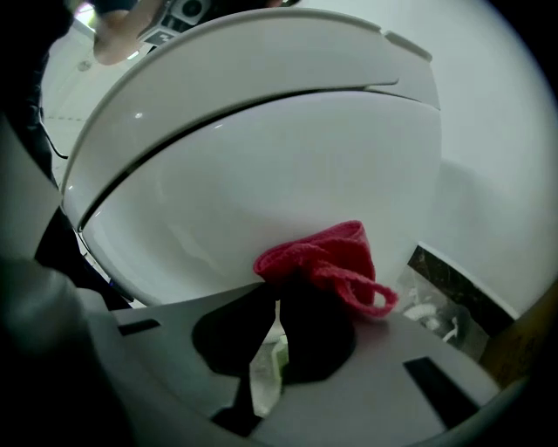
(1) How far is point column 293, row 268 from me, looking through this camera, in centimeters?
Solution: 10.1 centimeters
